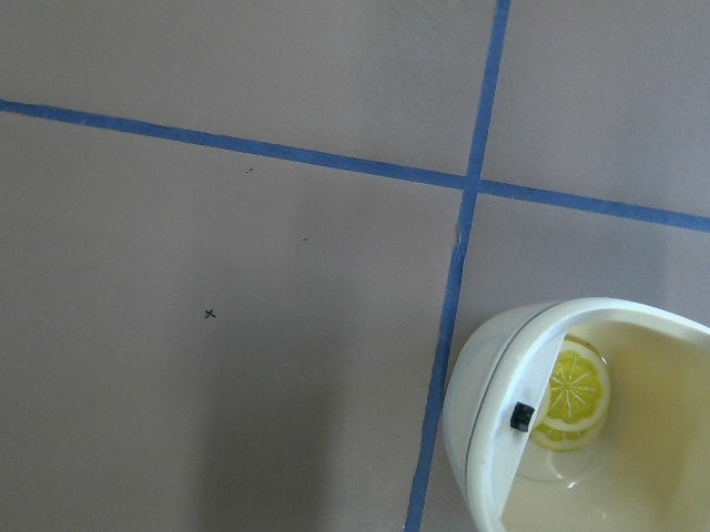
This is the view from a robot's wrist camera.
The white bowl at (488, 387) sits 23.2 centimeters from the camera.
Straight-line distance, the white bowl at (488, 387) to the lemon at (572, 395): 15.0 centimeters.
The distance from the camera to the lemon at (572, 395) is 34.9 centimeters.
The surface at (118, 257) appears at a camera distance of 37.1 centimeters.
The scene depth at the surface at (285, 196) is 37.2 centimeters.
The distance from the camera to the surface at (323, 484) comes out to 35.7 centimeters.
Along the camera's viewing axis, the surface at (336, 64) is 37.9 centimeters out.
